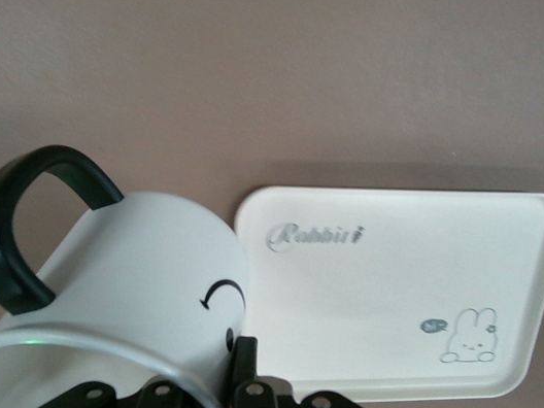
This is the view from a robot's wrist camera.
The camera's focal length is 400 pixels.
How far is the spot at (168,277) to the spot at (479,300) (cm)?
About 36.7cm.
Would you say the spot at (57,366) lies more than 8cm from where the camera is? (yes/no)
yes
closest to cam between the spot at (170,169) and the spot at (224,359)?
The closer one is the spot at (224,359).
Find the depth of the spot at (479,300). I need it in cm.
The depth is 40.0cm.
